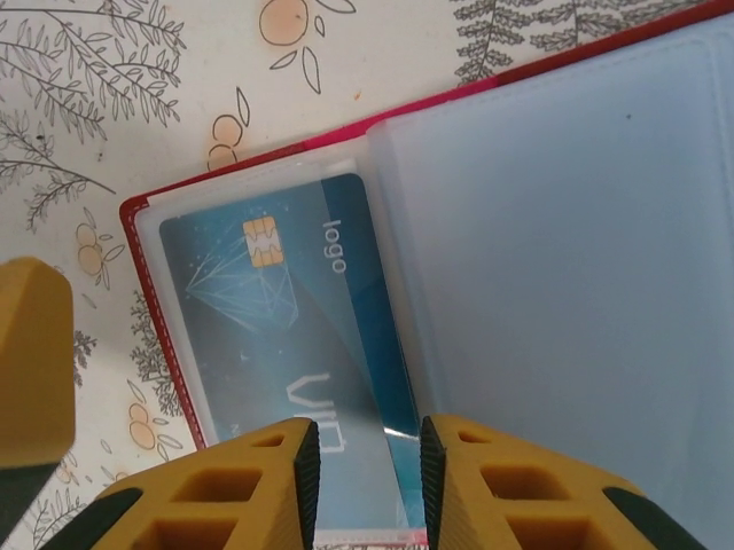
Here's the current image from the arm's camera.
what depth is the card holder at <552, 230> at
roughly 0.09 m
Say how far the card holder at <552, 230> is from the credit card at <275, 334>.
roughly 0.07 m
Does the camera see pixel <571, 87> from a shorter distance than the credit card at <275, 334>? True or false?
true
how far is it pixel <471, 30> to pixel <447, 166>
roughly 0.03 m
